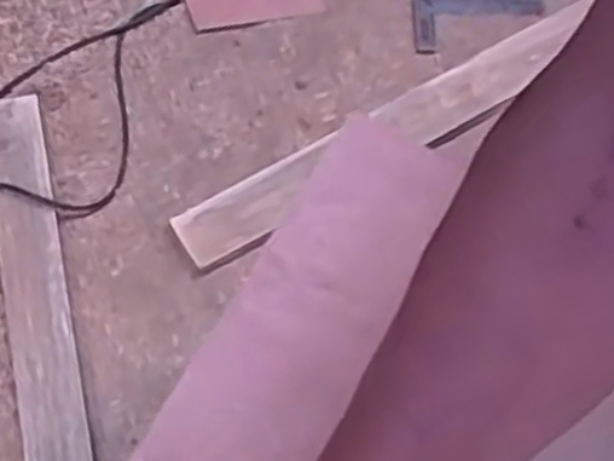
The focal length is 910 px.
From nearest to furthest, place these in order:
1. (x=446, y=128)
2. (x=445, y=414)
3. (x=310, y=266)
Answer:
(x=445, y=414) < (x=310, y=266) < (x=446, y=128)

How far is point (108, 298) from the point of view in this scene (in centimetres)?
114.8

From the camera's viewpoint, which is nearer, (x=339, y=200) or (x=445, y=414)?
(x=445, y=414)

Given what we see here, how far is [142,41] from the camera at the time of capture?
128.0 cm

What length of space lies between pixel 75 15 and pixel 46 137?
198 mm

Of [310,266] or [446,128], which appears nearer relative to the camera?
[310,266]

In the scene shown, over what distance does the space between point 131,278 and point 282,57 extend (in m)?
0.388

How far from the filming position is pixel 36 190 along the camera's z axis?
3.839 feet

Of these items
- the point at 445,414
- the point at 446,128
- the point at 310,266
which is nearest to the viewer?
the point at 445,414

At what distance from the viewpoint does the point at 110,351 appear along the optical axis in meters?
1.116

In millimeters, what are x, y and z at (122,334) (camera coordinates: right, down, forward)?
(-232, 130, 1130)

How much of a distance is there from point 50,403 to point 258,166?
1.370 feet

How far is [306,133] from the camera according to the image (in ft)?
4.127

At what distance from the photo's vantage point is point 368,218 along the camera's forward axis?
0.570 metres

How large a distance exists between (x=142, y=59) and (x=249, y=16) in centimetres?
17.2

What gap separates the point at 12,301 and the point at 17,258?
6.3 centimetres

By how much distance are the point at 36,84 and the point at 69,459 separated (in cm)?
51.2

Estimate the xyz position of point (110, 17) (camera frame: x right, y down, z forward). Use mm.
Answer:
(-287, -310, 1299)

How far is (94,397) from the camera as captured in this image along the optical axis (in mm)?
1085

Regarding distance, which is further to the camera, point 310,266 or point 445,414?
point 310,266

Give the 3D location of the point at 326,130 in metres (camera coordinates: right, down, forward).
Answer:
(0.025, -0.139, 1.261)

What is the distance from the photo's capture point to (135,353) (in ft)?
3.691

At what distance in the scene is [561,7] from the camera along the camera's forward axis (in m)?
1.354
